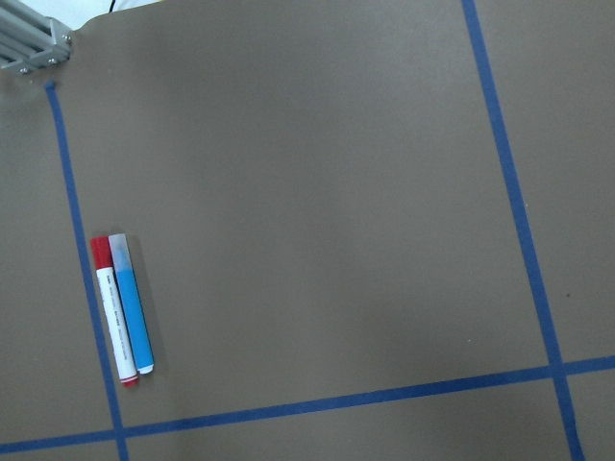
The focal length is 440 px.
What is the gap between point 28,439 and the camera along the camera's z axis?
17.44 inches

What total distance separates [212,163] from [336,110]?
0.124 metres

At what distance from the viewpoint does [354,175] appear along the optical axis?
15.33 inches

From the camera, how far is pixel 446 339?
14.58 inches

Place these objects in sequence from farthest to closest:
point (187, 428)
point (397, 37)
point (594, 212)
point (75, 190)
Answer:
point (75, 190), point (187, 428), point (397, 37), point (594, 212)

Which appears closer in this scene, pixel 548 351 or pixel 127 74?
pixel 548 351

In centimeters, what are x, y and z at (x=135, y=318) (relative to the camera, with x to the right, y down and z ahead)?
(-16.1, 8.3, 41.3)

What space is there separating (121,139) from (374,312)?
0.292 m

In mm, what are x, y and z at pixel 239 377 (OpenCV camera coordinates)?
(-62, 136, 403)

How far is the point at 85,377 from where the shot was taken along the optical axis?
433mm

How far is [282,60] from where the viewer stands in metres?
0.405

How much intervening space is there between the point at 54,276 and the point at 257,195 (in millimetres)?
224

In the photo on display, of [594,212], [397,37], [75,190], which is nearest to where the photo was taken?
[594,212]

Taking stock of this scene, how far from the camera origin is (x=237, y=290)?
406 millimetres

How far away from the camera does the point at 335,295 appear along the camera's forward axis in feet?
1.277

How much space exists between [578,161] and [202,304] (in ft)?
1.130

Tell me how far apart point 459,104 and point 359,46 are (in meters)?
0.101

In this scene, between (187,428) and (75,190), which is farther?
(75,190)

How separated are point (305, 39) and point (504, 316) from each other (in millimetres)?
295

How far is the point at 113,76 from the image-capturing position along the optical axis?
17.15 inches

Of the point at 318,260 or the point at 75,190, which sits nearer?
the point at 318,260

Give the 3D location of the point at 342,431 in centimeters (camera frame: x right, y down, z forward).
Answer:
(3.0, 17.6, 38.4)

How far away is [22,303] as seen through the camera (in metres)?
0.449
